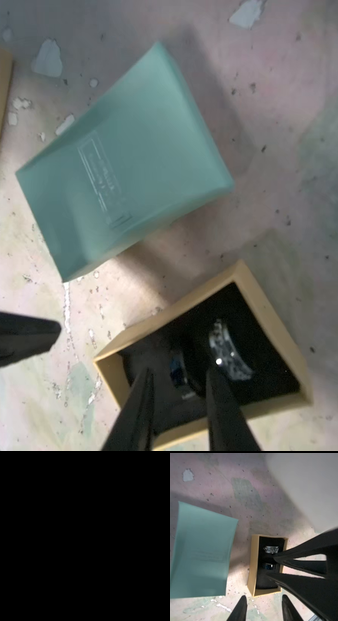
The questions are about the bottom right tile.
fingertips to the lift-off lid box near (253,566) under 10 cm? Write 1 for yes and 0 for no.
1
